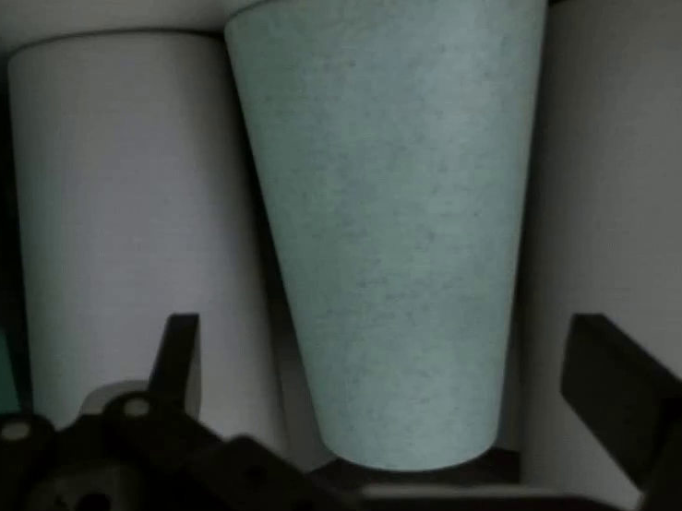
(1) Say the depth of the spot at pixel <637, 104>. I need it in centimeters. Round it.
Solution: The depth is 19 cm.
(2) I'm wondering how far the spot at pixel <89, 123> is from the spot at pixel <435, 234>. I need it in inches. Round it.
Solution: I get 4 in.
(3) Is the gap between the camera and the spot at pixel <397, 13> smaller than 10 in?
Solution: yes
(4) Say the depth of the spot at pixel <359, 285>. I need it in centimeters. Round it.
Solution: 18 cm.
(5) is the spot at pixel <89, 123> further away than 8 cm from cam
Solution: yes
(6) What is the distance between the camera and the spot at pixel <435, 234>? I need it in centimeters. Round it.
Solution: About 18 cm from the camera.
